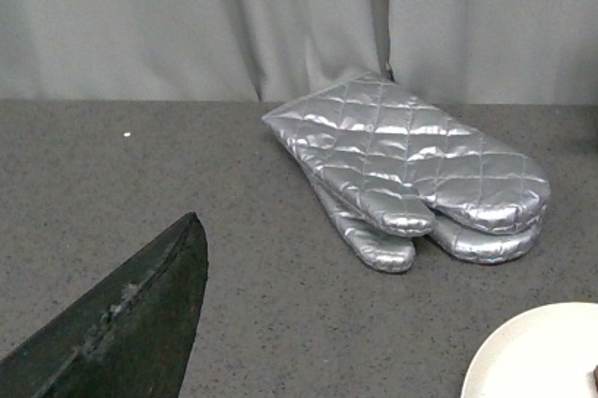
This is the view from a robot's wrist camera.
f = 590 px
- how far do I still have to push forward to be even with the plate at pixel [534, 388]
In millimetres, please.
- ~160 mm
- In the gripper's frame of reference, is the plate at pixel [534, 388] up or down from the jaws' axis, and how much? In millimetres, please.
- down by 273 mm
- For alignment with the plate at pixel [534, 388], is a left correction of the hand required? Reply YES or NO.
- NO
